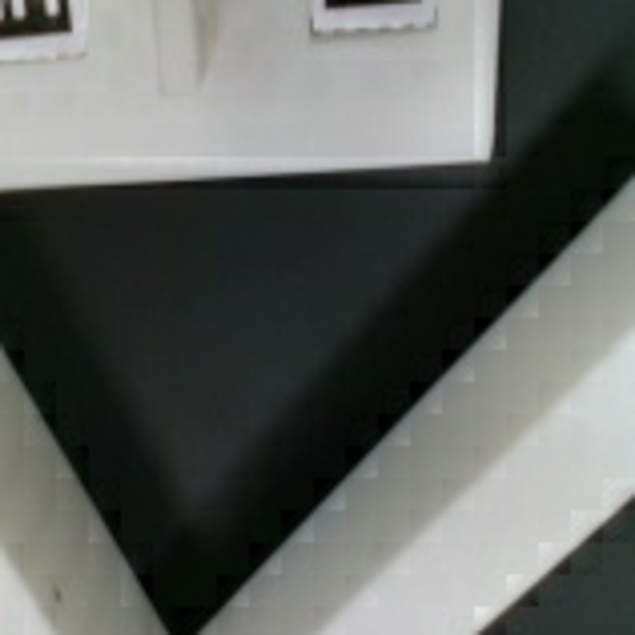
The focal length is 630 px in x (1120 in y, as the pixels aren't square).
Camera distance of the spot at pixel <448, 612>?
Close to 146 mm.

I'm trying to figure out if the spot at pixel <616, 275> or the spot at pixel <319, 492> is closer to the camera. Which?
That would be the spot at pixel <616, 275>.

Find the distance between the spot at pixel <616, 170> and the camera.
I'd say 151 mm.

